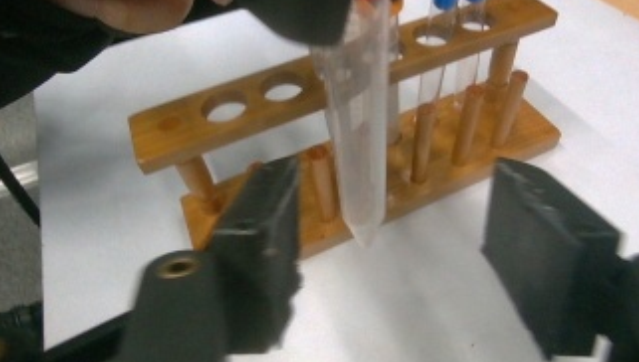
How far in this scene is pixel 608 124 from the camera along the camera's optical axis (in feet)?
0.953

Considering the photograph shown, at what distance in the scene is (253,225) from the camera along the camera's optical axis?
0.076 meters

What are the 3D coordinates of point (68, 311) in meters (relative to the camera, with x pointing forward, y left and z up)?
(0.250, 0.137, -0.072)

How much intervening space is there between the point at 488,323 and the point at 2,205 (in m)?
1.332

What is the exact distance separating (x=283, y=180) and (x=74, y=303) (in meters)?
0.216

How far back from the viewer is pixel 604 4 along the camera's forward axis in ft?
1.251

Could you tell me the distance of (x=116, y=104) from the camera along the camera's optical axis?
1.185 ft

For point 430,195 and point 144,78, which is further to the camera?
point 144,78

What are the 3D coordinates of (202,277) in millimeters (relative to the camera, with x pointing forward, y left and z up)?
(67, 17, -14)

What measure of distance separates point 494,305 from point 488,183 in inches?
3.20

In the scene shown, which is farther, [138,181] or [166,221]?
[138,181]

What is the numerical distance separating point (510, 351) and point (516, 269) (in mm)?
147

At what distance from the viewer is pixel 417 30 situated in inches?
9.46

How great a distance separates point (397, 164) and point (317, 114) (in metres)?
0.085

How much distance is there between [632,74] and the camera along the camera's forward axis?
1.047ft

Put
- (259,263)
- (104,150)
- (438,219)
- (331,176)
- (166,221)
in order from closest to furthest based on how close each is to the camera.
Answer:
(259,263), (331,176), (438,219), (166,221), (104,150)

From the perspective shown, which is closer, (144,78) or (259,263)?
(259,263)

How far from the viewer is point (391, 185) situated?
0.853 ft

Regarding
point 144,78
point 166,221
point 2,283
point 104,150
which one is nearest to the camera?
point 166,221

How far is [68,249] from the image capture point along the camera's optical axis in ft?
0.907

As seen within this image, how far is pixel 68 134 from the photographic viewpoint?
0.345 metres

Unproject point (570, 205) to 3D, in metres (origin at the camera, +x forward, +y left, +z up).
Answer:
(0.076, -0.046, -0.005)

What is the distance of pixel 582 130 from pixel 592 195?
0.059 metres
